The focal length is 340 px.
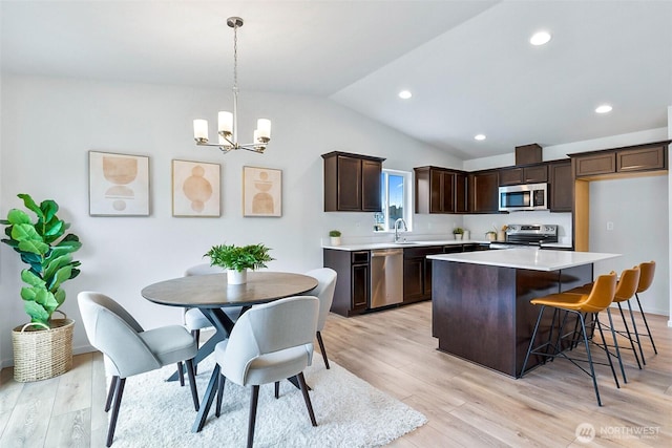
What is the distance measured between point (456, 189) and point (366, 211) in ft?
7.03

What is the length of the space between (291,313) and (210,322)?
3.74ft

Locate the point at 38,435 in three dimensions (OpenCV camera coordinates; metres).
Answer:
(-1.75, 1.25, 2.02)

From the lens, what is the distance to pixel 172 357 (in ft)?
6.84

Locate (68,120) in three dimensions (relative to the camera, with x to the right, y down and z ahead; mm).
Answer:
(-2496, -971, 3203)

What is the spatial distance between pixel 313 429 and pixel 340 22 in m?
2.99

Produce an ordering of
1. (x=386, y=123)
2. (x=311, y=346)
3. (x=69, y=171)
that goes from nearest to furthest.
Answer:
1. (x=311, y=346)
2. (x=69, y=171)
3. (x=386, y=123)

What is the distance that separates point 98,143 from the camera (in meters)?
3.33

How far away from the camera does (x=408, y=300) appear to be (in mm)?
5113

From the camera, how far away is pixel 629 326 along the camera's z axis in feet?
13.0

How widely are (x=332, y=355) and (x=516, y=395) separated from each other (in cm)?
153

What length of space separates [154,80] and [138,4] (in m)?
1.31

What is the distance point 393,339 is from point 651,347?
8.12ft

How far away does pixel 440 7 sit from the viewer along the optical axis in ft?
9.14

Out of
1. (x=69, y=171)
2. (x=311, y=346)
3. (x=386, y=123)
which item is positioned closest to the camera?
(x=311, y=346)

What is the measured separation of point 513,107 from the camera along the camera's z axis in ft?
14.5

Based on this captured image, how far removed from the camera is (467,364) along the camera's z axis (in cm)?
298

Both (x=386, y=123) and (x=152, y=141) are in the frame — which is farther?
(x=386, y=123)

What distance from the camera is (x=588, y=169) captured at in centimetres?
461

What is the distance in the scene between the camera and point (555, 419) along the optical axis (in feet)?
7.04

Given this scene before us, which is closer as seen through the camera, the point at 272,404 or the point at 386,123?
the point at 272,404

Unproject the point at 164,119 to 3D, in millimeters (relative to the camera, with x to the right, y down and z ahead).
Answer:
(-1830, -1119, 3656)

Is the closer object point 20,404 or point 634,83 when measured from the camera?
point 20,404
